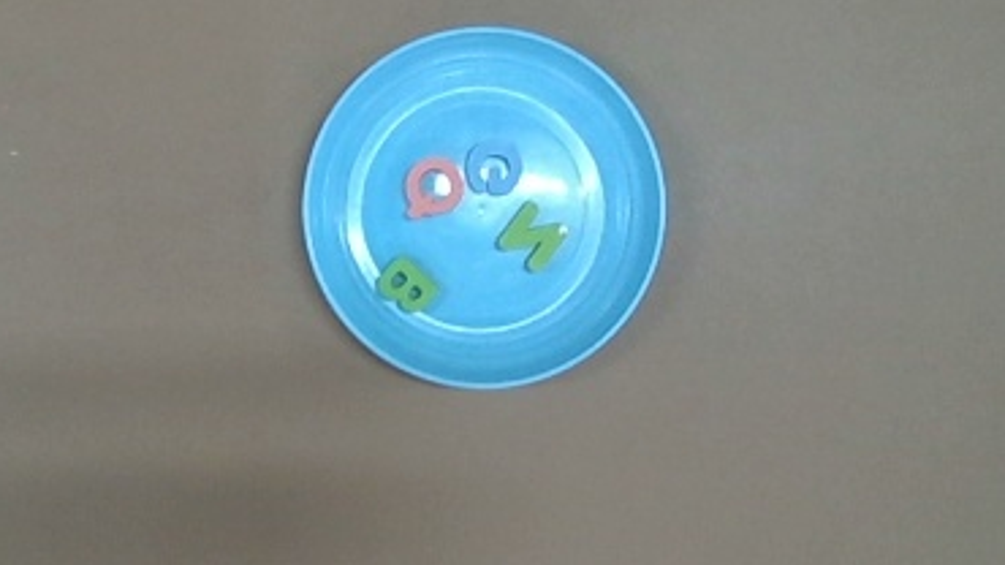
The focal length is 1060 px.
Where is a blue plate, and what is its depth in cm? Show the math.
Location: (482, 177)
Edge pixels: (302, 207), (666, 207)
Apparent size = 666 - 302 = 364 px
Actual size ≈ 19.9 cm
Depth = focal length · actual size / apparent size = 1060 · 19.9 / 364 = 58.0 cm
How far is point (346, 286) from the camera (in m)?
0.585
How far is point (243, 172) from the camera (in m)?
0.607
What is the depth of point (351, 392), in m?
0.603
